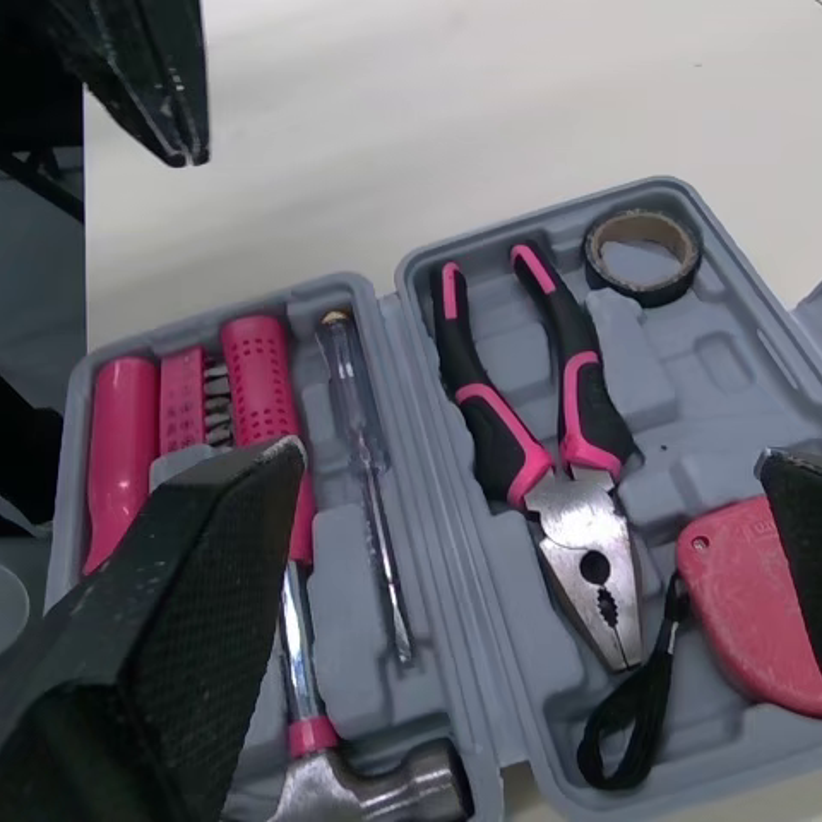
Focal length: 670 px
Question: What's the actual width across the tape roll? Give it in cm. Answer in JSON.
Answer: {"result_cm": 4.4}

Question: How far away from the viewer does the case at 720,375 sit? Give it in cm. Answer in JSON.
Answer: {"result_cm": 21.8}

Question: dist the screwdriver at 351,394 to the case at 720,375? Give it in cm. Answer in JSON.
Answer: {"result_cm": 12.5}

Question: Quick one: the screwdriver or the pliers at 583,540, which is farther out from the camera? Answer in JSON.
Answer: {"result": "screwdriver"}

